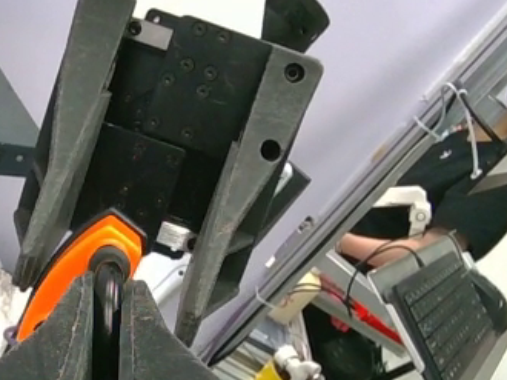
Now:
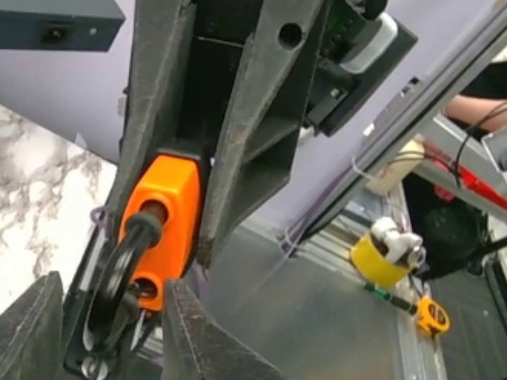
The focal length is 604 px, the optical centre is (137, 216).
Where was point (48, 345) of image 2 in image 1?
on the gripper
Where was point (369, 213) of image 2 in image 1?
[272, 341]
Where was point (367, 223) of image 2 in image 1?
[271, 351]
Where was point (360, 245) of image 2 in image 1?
[264, 372]
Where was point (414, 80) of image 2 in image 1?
[308, 219]
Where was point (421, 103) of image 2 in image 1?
[316, 239]
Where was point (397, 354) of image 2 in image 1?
out of view
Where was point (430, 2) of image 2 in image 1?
[320, 152]
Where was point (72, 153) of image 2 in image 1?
out of view
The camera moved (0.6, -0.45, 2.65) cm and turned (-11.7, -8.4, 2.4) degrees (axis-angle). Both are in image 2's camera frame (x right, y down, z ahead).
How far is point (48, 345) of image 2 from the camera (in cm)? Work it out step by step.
In image 1: it moves with the camera, so can't triangulate
Estimated depth ≈ 11.7 cm
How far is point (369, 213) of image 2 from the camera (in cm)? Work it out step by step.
In image 1: (272, 341)
Lens distortion: small
Corrected for the turn = (272, 341) rotated by (11.7, 8.4, -2.4) degrees = (368, 211)
Shift in y = 211 − 213 = -2 px, too small to triangulate
Estimated depth ≈ 113.8 cm
